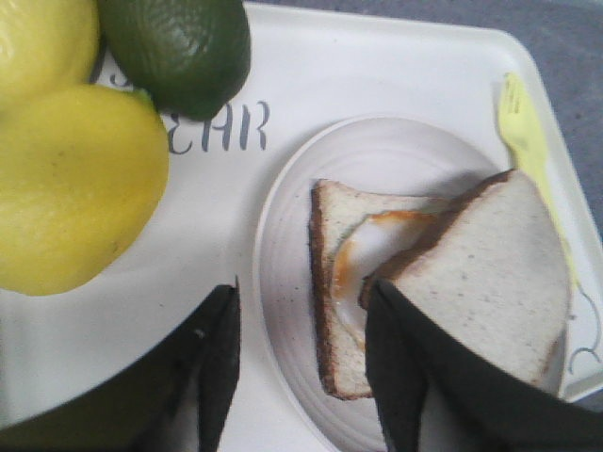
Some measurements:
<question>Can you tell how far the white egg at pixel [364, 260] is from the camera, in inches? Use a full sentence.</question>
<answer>The white egg at pixel [364, 260] has a depth from the camera of 9.1in.</answer>
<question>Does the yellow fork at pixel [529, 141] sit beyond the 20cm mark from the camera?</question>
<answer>Yes.</answer>
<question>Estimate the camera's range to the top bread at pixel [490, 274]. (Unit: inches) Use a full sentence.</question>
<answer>From the lens, the top bread at pixel [490, 274] is about 9.0in away.</answer>
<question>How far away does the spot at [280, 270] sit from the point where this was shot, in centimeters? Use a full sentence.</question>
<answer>The range from the camera to the spot at [280, 270] is 24.4cm.</answer>
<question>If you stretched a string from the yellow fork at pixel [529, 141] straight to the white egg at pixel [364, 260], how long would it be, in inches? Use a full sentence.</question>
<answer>The distance from the yellow fork at pixel [529, 141] to the white egg at pixel [364, 260] is 7.7in.</answer>
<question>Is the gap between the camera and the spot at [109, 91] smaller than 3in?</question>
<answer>No.</answer>
